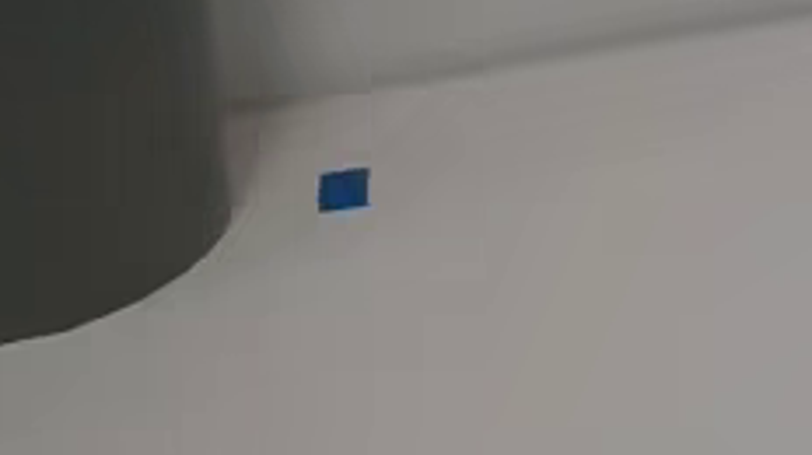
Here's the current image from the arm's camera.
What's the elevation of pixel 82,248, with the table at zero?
Its height is 2.7 centimetres.

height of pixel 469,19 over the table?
Its height is 2.1 centimetres.

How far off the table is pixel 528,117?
It's 0.0 centimetres up.

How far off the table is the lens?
It's 21.2 centimetres up.

